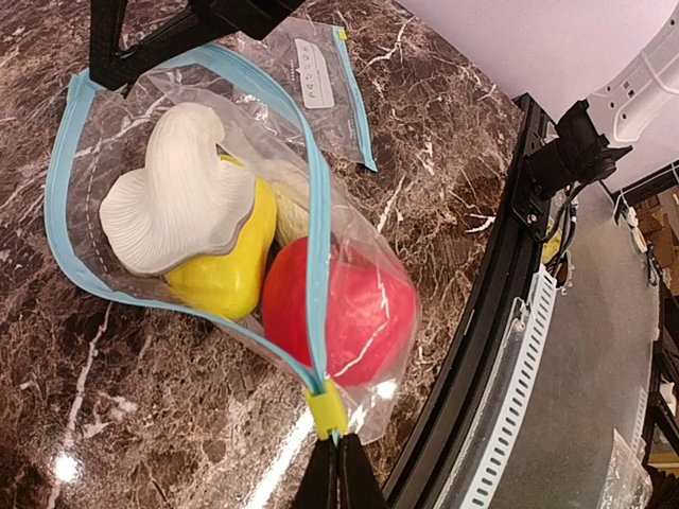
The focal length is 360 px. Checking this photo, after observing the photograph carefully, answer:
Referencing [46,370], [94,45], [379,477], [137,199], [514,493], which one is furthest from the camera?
[514,493]

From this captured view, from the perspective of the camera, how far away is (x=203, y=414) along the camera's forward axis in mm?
214

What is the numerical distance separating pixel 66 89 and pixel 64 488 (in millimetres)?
309

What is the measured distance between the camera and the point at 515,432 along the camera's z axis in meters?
0.307

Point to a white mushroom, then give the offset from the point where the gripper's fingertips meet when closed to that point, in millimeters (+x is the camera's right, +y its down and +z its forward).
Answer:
[175,202], offset (-69, -77, 53)

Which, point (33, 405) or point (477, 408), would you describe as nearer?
point (33, 405)

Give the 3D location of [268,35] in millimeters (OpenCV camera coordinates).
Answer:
(-66, -235, 336)

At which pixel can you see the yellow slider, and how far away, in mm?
[327,408], 88 mm

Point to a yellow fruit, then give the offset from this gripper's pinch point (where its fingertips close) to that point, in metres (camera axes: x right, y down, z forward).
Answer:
[228, 270], offset (-0.049, -0.047, 0.070)

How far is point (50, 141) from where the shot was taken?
0.716 feet

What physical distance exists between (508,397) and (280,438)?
230mm

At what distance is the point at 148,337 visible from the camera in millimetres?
215

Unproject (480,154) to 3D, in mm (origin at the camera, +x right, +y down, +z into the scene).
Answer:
(185, -126, 412)

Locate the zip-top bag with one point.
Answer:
(315, 265)

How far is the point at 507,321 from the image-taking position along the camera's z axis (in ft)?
1.127

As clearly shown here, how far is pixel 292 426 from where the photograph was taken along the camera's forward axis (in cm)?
23.4

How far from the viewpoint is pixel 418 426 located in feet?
0.889

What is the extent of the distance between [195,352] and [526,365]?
0.323 metres

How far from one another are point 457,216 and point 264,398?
0.256 meters

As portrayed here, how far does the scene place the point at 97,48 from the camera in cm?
11.0

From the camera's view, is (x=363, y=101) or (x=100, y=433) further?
(x=363, y=101)

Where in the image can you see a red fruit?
[340, 313]
